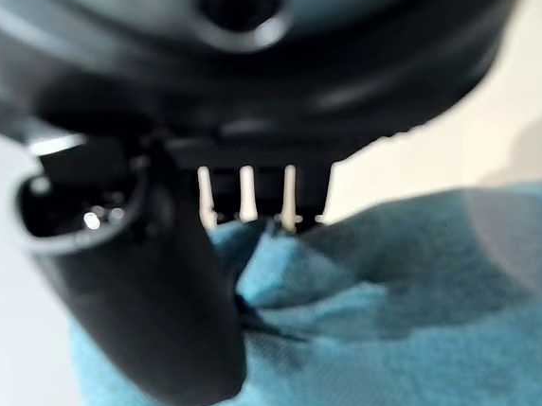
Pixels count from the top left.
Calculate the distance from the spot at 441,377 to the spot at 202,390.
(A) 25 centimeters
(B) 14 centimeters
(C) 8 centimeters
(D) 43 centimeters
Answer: (C) 8 centimeters
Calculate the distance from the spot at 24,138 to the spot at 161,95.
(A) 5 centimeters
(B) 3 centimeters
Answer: (B) 3 centimeters
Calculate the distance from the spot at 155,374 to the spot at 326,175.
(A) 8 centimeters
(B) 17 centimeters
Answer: (A) 8 centimeters
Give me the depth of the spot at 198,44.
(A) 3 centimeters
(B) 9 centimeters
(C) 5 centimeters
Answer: (C) 5 centimeters
